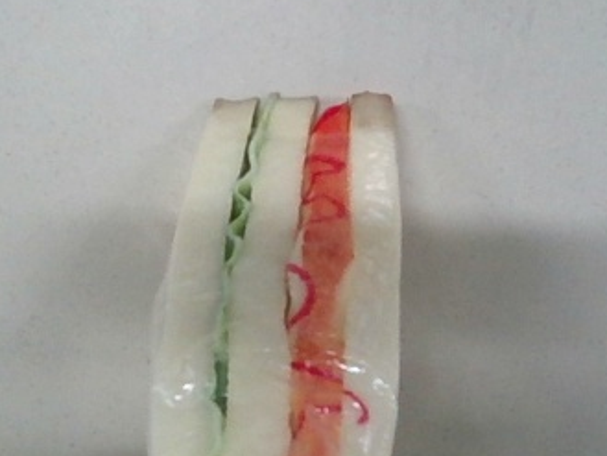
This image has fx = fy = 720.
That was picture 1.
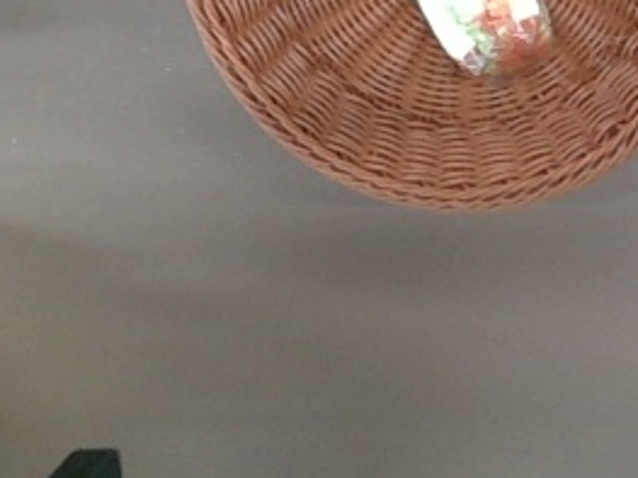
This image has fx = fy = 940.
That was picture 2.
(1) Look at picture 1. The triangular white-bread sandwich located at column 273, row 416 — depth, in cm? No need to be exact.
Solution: Around 13 cm
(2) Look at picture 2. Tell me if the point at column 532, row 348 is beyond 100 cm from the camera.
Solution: No
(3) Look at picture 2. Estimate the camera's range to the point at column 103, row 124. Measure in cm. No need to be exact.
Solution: Around 60 cm
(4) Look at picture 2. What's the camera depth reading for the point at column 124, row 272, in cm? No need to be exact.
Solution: Around 63 cm
